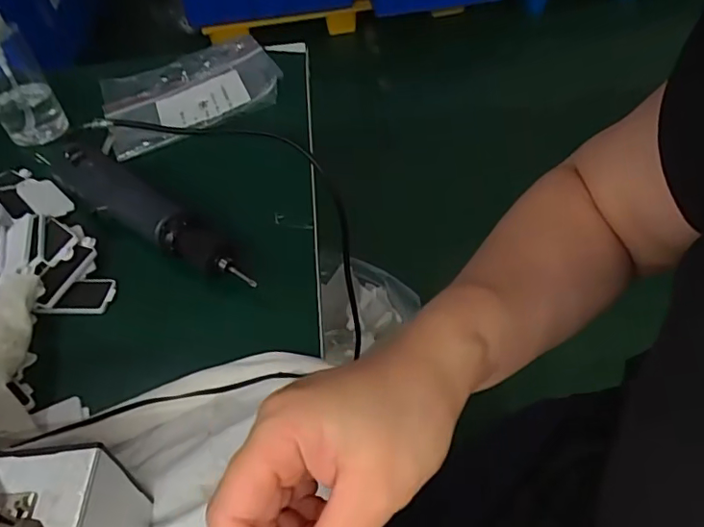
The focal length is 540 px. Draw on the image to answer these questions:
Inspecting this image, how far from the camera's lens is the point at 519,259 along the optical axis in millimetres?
304

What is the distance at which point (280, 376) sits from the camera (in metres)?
0.359

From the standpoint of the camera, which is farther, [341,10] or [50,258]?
[341,10]

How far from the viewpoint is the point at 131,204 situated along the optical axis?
462 millimetres

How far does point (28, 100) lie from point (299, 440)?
1.857 ft

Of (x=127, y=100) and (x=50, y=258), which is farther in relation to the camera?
(x=127, y=100)

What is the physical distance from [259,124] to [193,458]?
1.154 feet

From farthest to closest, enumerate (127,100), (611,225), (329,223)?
1. (329,223)
2. (127,100)
3. (611,225)

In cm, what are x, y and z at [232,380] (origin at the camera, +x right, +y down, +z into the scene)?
(-7.9, 7.7, 35.6)

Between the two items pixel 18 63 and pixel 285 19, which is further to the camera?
pixel 285 19

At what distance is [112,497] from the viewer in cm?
30.4

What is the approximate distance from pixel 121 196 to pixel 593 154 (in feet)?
1.228

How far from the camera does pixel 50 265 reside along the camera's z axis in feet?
1.433

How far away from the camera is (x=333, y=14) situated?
2255mm

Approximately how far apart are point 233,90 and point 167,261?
23.6cm

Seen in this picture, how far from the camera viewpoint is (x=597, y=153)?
1.108 feet

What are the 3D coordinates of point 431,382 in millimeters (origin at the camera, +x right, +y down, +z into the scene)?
(33, 50, 227)

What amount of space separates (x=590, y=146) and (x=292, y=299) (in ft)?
0.979

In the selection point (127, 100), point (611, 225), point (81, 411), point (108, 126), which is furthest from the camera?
point (127, 100)

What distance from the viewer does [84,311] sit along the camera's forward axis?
421 mm

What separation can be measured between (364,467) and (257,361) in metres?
0.168

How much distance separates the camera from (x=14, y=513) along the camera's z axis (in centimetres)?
23.5

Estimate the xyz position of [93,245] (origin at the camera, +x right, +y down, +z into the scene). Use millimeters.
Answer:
(-216, -15, 452)
